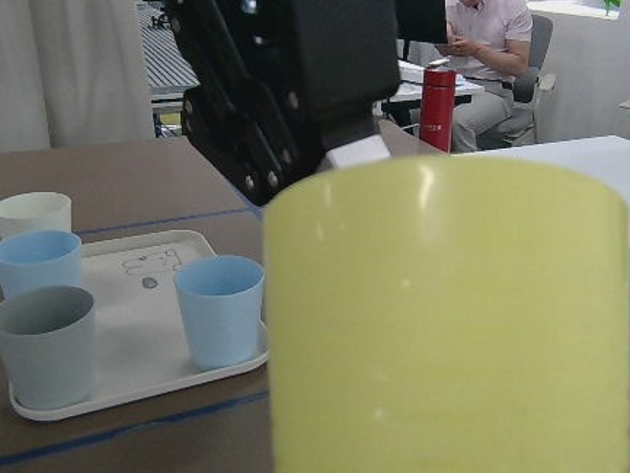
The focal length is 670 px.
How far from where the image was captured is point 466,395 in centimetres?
12.0

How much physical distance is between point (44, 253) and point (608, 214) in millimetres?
617

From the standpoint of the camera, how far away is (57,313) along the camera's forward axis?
57.1cm

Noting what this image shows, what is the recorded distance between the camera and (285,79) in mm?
174

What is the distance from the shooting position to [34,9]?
1643 millimetres

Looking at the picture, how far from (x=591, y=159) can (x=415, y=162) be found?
4.982 ft

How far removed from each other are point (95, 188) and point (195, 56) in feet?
2.823

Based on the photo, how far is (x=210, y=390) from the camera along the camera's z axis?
1.905 ft

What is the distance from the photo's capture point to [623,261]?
0.443ft

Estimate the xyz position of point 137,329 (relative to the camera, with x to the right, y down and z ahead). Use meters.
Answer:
(-0.172, 0.090, 0.666)

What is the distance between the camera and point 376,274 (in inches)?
4.88

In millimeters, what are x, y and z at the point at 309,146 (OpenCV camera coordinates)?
(-2, -25, 182)

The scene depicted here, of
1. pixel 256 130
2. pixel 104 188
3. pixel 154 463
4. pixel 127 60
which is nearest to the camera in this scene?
pixel 256 130

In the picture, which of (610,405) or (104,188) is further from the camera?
(104,188)

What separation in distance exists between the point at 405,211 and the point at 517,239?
2.1 cm

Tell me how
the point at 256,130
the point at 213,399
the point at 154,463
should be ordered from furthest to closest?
the point at 213,399
the point at 154,463
the point at 256,130

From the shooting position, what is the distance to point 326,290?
0.130 meters

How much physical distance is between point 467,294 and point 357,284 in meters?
0.020

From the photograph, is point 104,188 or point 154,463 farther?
point 104,188

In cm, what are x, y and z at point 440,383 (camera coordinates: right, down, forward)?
(2.2, 2.6, 12.1)

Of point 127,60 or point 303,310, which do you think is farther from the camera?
point 127,60

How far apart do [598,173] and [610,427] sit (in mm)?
1404

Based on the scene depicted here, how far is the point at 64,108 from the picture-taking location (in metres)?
1.748
